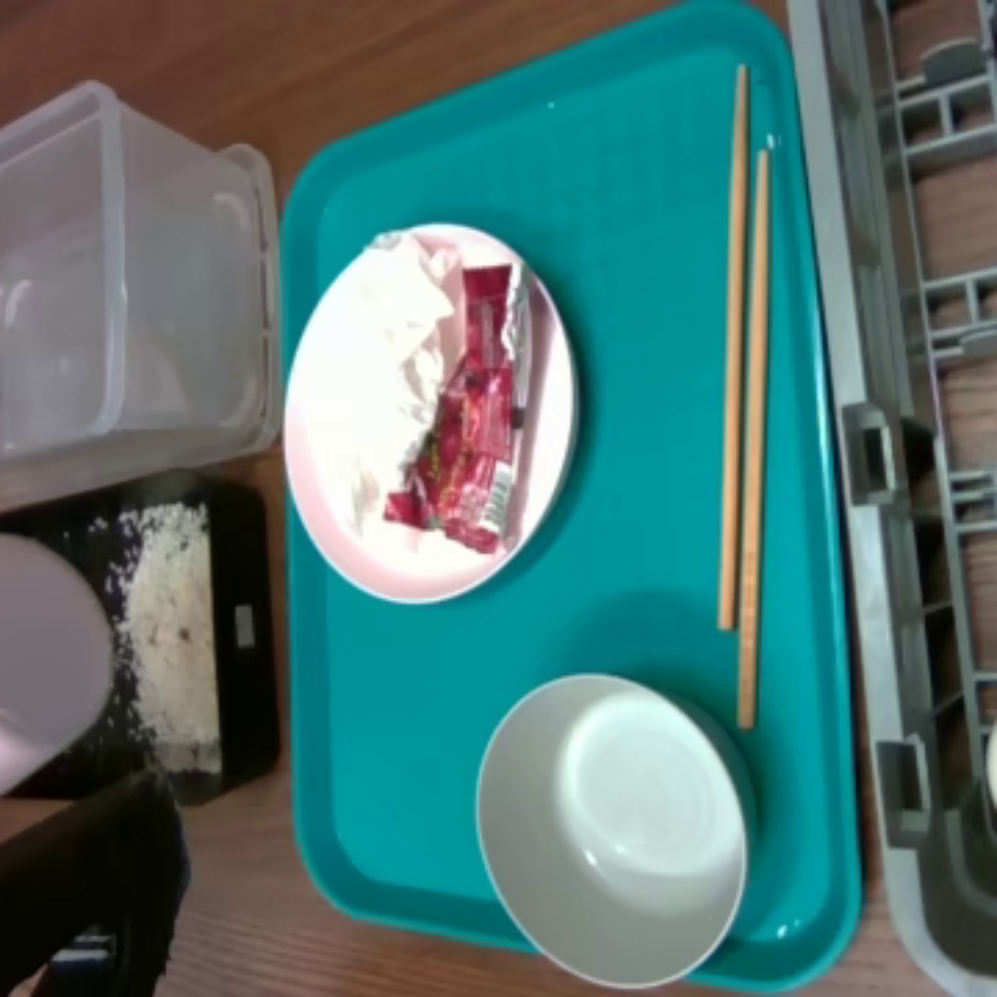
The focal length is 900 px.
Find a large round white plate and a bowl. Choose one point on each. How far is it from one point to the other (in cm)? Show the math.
Large round white plate: pixel (411, 566), depth ~ 45.3 cm
Bowl: pixel (613, 793), depth ~ 39.2 cm
Gap across the image ~ 13.9 cm
Depth gap = 45.3 - 39.2 = 6.1 cm
Total distance = sqrt(gap across the image**2 + depth gap**2) = sqrt(13.9**2 + 6.1**2) = 15.2 cm
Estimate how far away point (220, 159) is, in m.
0.514
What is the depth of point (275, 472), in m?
0.519
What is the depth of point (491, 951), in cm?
42.3
